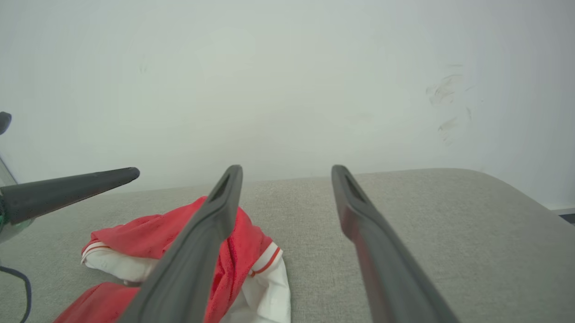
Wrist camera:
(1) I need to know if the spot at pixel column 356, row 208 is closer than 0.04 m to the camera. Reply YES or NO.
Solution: NO
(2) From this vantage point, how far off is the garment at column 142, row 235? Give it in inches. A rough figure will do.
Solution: 10 in
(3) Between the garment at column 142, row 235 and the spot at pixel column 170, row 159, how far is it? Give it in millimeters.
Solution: 458 mm
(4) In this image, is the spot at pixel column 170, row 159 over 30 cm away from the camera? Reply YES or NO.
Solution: YES
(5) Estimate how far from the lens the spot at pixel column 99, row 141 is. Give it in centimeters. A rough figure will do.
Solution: 65 cm
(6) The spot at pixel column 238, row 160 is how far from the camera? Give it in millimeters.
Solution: 639 mm
